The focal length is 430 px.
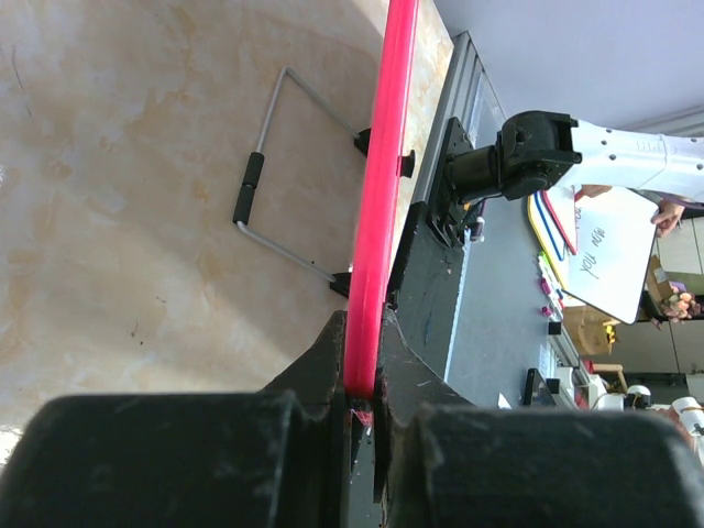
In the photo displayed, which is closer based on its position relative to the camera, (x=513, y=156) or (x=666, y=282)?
(x=513, y=156)

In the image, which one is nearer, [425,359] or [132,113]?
[132,113]

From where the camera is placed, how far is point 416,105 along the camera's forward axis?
1.758ft

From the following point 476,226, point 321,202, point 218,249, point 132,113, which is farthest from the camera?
point 476,226

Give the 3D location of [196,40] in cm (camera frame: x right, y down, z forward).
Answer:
(-10.6, -14.8, 28.0)

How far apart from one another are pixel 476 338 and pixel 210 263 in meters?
0.419

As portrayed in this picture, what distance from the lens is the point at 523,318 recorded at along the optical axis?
2.494ft

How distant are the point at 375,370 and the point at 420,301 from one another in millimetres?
392

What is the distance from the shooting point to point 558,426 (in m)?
0.033

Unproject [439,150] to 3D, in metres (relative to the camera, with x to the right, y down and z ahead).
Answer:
(0.107, -0.150, 0.563)

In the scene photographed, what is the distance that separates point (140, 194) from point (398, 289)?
271mm

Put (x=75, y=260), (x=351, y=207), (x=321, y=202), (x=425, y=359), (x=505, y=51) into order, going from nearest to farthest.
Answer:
(x=75, y=260) < (x=321, y=202) < (x=351, y=207) < (x=425, y=359) < (x=505, y=51)

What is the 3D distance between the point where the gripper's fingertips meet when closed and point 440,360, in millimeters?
367

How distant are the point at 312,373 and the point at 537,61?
821mm

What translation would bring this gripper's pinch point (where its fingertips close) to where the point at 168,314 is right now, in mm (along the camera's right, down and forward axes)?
(-109, 9, 95)

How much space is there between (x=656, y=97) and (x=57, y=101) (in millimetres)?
889

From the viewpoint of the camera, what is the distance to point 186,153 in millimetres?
265

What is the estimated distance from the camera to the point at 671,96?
2.426ft

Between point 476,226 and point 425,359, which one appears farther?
point 476,226

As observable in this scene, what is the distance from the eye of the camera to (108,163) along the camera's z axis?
0.742ft

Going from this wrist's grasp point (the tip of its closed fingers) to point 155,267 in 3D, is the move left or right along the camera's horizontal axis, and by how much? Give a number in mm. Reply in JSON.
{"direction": "left", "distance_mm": 115}

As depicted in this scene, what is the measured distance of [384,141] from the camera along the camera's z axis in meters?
0.084

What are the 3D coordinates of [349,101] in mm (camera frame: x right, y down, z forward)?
(-8, -158, 416)

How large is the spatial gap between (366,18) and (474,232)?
1.037ft

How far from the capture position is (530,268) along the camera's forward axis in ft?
2.743

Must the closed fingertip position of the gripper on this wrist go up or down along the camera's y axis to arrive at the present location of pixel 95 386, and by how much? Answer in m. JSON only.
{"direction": "down", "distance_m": 0.041}

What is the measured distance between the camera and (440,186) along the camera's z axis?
1.763ft
